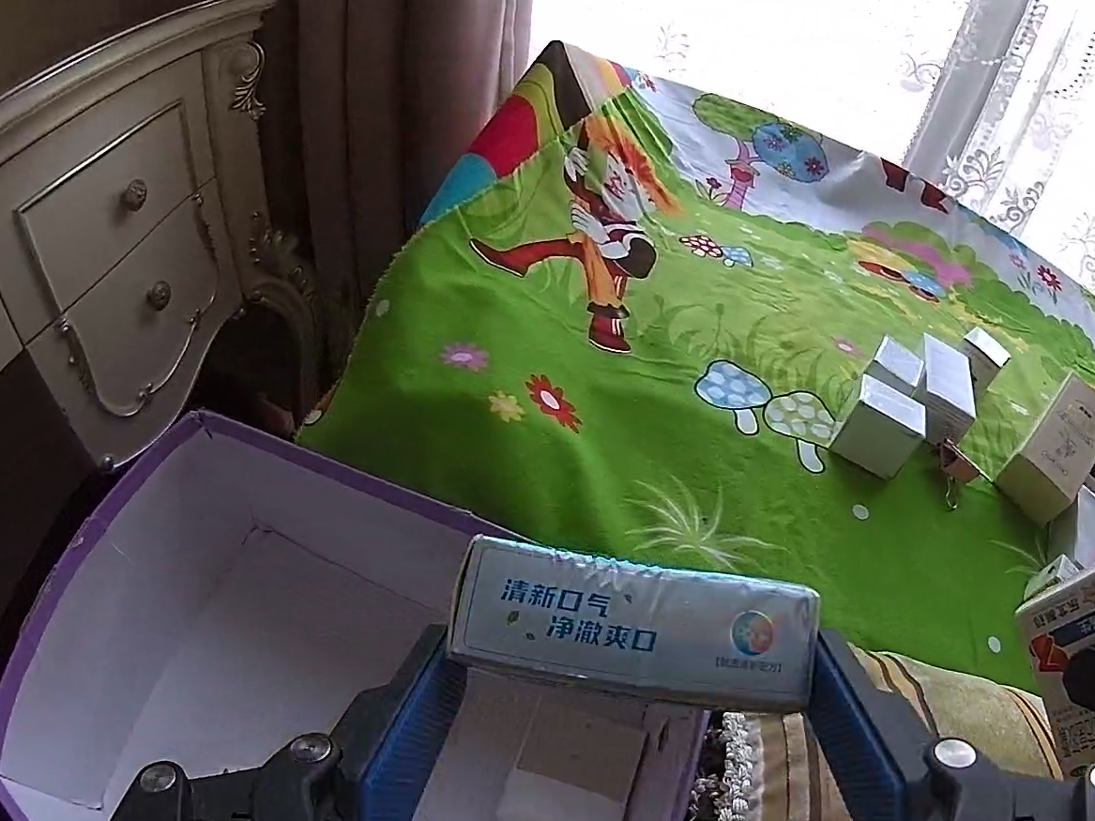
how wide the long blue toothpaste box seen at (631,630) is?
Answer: 2.5 centimetres
